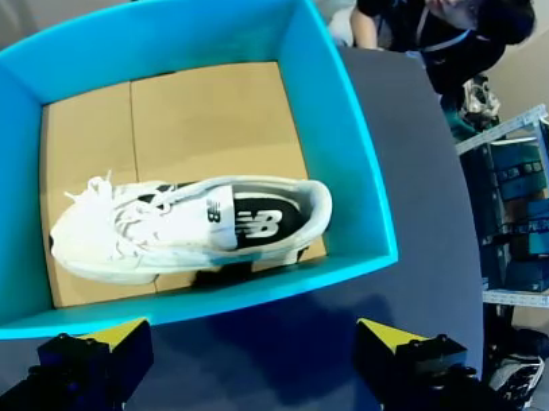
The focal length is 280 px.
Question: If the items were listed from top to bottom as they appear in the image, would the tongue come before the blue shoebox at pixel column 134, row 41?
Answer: no

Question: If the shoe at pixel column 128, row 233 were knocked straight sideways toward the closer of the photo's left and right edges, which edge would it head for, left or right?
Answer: left

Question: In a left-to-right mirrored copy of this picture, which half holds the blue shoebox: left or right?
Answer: right

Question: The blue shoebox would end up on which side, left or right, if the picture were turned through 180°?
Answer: right

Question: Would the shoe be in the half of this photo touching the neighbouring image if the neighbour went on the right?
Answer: no

